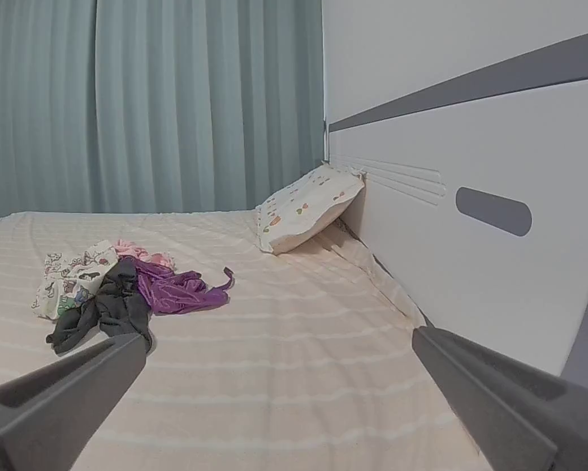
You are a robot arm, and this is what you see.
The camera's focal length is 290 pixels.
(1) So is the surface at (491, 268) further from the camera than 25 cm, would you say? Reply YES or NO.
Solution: YES
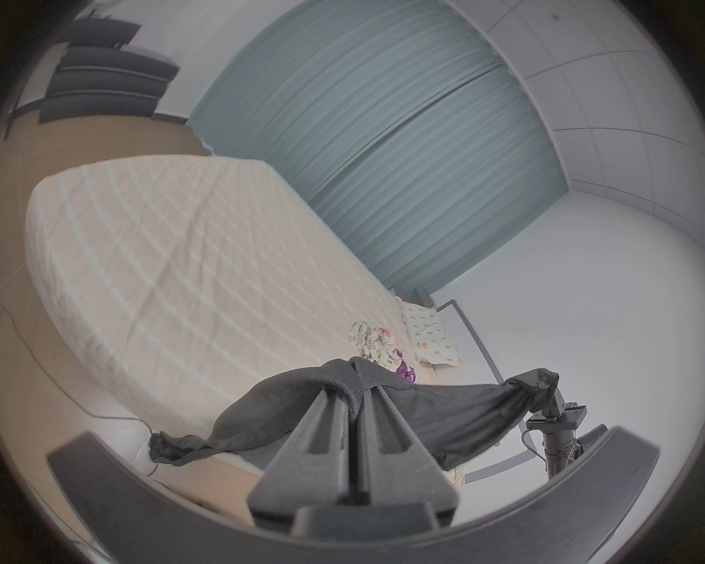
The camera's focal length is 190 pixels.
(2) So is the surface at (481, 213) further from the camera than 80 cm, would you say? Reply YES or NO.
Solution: YES
